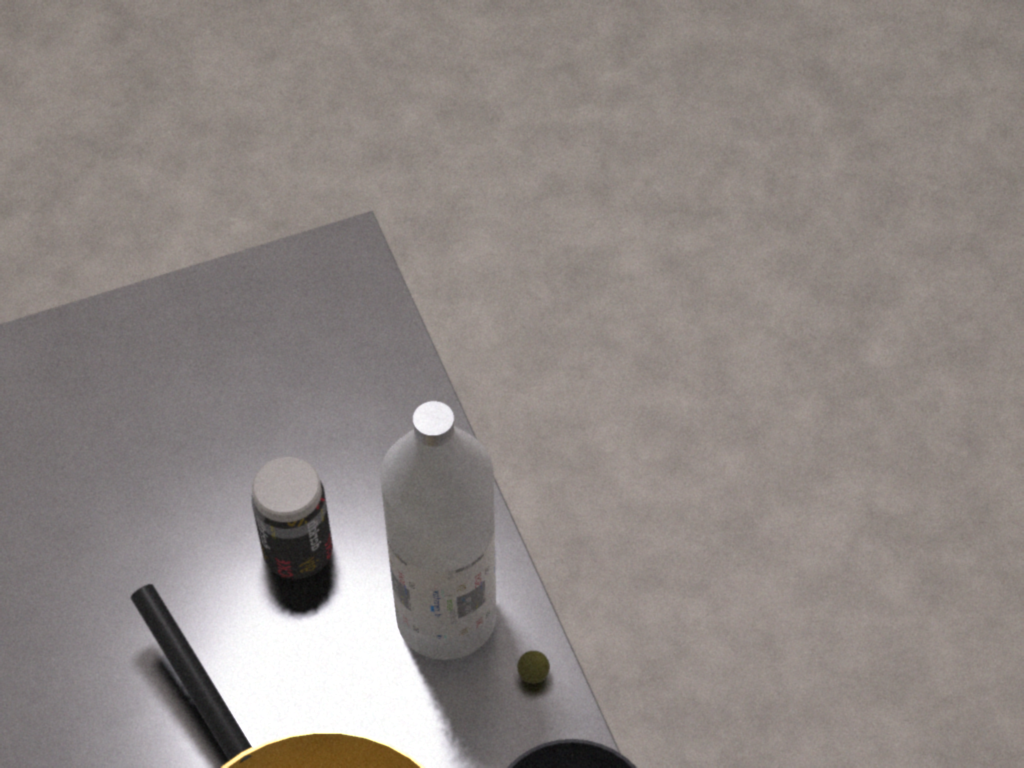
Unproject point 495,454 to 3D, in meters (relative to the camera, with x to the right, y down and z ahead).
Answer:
(-0.022, 0.093, 2.650)

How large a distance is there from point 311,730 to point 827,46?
5.733ft

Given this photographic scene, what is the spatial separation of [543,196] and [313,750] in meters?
1.39

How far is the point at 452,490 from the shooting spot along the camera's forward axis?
1.53 m

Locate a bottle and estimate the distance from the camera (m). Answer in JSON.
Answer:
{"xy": [440, 535], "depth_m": 1.552}

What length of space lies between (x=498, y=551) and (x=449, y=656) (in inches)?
4.49

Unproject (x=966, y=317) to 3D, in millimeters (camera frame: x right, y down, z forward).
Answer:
(626, -92, 2773)

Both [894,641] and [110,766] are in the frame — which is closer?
[110,766]

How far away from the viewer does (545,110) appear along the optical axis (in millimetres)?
2989

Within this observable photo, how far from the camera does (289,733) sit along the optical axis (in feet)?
5.39

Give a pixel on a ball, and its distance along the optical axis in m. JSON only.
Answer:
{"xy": [533, 666], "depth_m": 1.695}

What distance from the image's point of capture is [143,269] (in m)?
2.82

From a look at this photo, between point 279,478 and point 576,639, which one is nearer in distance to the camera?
point 279,478

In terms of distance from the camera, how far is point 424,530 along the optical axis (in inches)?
60.93

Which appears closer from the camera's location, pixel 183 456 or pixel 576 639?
pixel 183 456

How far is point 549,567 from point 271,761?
0.94 metres

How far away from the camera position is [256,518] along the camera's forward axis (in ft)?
5.61

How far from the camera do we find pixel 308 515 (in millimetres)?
1698

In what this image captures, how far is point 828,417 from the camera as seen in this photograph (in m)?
2.68
